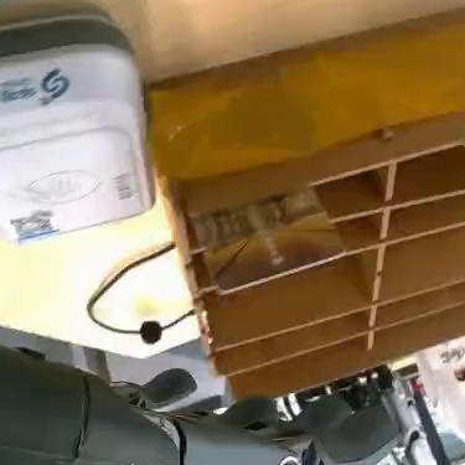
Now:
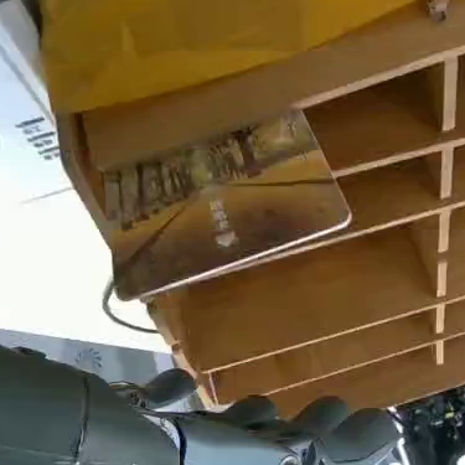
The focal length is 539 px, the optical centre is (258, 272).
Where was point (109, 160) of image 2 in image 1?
[198, 209]
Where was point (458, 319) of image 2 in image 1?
[384, 317]
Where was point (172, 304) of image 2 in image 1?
[198, 301]
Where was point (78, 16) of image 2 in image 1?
[173, 118]
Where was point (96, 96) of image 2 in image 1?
[188, 170]
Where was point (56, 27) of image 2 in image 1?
[159, 123]
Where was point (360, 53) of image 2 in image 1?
[344, 157]
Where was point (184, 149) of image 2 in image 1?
[244, 206]
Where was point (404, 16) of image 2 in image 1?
[368, 138]
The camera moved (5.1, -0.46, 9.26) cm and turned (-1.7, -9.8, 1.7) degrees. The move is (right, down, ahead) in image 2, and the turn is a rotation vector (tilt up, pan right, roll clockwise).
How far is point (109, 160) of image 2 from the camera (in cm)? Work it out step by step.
Match in image 1: (198, 209)
Lens distortion: small
Corrected for the turn = (198, 209) rotated by (1.7, 9.8, -1.7) degrees = (288, 193)
Disparity in x = 288 − 109 = 179 px
Pixels from centre = 288 − 258 = 30 px
Depth = (focal length × move right − pixels from centre × move ahead) / disparity = (539 × 5.1 − 30 × 9.26) / 179 = (2748.9 − 277.8) / 179 = 2471.1 / 179 = 13.8 cm
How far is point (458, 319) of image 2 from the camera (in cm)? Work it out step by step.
Match in image 1: (384, 317)
Lens distortion: small
Corrected for the turn = (384, 317) rotated by (1.7, 9.8, -1.7) degrees = (487, 298)
Disparity in x = 487 − 458 = 29 px
Pixels from centre = 487 − 258 = 229 px
Depth = (focal length × move right − pixels from centre × move ahead) / disparity = (539 × 5.1 − 229 × 9.26) / 29 = (2748.9 − 2120.54) / 29 = 628.36 / 29 = 21.7 cm
